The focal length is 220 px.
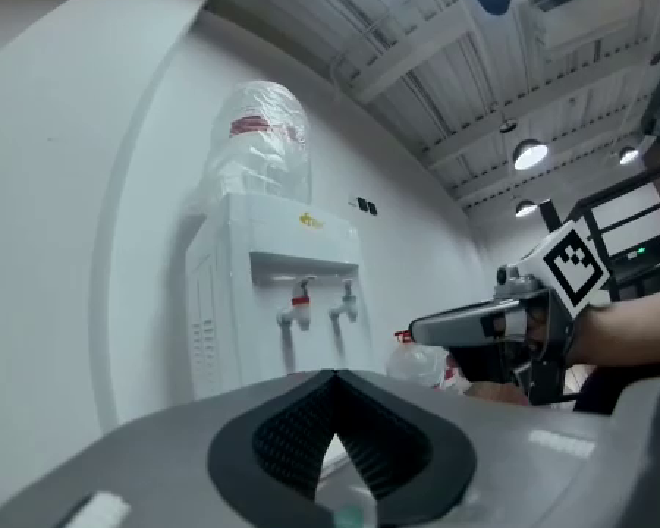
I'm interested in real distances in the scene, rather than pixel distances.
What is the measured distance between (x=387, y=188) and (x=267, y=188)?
5.773 ft

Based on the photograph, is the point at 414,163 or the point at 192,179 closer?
the point at 192,179

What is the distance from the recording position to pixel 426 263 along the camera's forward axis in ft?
6.784

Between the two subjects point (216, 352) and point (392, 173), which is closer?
point (216, 352)

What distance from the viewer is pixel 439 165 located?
3397 millimetres

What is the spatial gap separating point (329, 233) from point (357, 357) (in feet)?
0.816

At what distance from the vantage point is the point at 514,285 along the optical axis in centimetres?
19.2

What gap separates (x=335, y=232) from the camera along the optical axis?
43.6 centimetres

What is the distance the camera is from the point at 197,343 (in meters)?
0.367

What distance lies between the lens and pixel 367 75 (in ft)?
6.278

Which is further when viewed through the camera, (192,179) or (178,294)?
(192,179)

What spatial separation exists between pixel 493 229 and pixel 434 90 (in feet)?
13.794

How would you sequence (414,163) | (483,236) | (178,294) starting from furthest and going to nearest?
(483,236) > (414,163) > (178,294)

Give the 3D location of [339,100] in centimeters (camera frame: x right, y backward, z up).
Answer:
(10.4, -184.5, 157.7)

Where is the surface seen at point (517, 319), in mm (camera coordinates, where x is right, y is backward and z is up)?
(168, -163, -49)

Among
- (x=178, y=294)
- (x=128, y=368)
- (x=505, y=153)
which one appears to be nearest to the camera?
(x=128, y=368)

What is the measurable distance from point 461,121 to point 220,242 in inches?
155.61

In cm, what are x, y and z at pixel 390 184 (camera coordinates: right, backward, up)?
(59.6, -205.2, 77.9)

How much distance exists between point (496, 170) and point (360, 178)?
4.411m

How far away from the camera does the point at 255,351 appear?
10.13 inches

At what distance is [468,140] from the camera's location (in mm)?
2892

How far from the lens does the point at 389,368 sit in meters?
1.095

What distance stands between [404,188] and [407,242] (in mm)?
771
